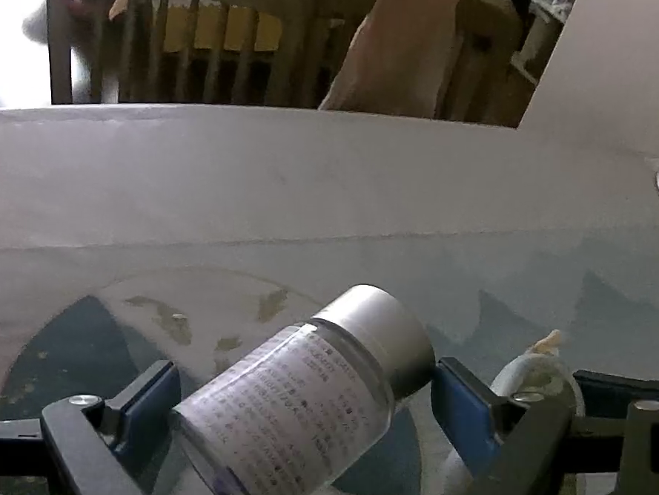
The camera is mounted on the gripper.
How broad is the bottle?
1.5 in.

How far does the camera sit from the bottle?
4.9 in.

